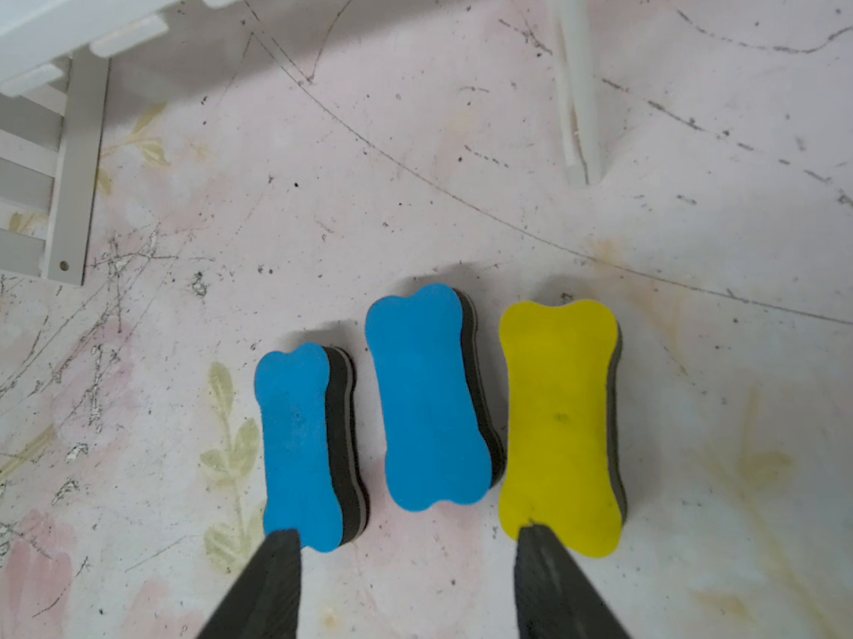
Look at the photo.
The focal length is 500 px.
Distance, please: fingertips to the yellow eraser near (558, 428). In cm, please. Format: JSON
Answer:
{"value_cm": 7.8}
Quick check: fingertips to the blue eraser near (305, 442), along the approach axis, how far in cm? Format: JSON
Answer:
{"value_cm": 8.2}
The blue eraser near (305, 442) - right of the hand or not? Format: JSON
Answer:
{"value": false}
